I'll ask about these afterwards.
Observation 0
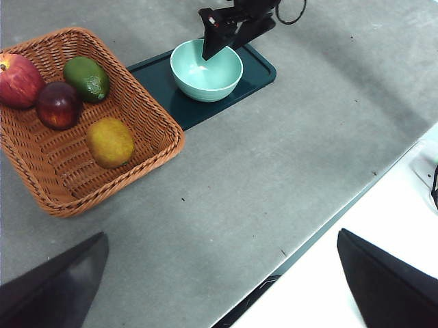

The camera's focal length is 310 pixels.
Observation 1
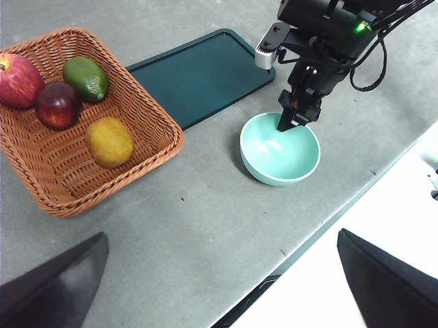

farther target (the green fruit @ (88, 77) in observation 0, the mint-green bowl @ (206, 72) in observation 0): The mint-green bowl.
